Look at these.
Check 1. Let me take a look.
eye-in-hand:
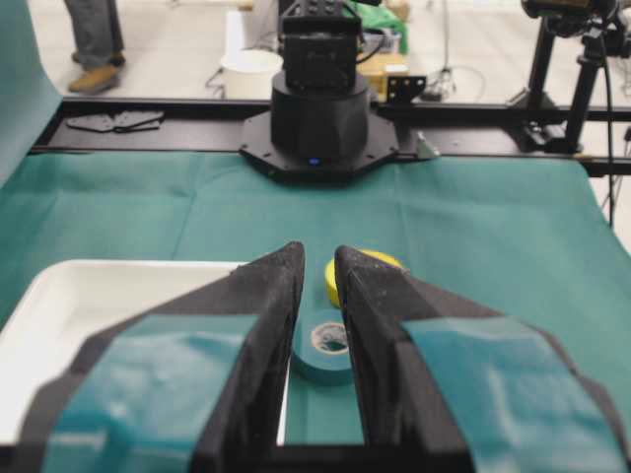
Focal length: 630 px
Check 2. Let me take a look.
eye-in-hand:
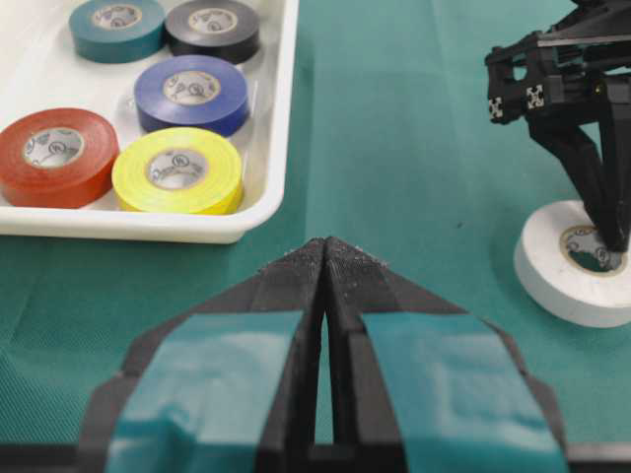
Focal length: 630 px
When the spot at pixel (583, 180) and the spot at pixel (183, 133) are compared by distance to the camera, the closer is the spot at pixel (583, 180).
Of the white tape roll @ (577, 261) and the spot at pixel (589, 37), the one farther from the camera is the white tape roll @ (577, 261).
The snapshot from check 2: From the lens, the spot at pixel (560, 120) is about 13 inches away.
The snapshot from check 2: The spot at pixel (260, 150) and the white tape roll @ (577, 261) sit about 8 inches from each other.
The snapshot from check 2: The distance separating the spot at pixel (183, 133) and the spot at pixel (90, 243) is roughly 3 inches.
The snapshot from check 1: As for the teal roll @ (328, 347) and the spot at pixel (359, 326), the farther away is the teal roll @ (328, 347).
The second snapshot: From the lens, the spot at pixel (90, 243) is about 14 inches away.
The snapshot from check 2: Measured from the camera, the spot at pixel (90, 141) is 15 inches away.
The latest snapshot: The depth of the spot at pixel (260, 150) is 16 inches.
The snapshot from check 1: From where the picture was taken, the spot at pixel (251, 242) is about 26 inches away.
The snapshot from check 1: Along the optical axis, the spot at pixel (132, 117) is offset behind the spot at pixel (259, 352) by 33 inches.
